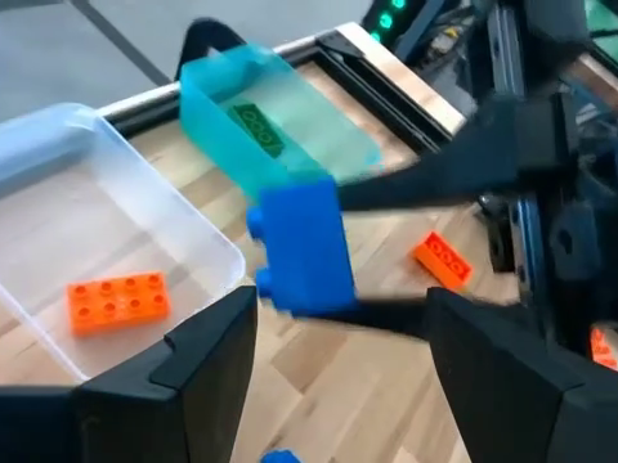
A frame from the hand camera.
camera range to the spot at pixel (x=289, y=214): 14.2 cm
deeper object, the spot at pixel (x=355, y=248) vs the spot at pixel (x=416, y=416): the spot at pixel (x=355, y=248)
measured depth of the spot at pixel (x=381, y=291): 42.2 cm
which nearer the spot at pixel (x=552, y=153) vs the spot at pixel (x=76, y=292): the spot at pixel (x=552, y=153)
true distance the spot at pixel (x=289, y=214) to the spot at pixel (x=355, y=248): 30.3 cm
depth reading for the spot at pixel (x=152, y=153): 39.6 cm
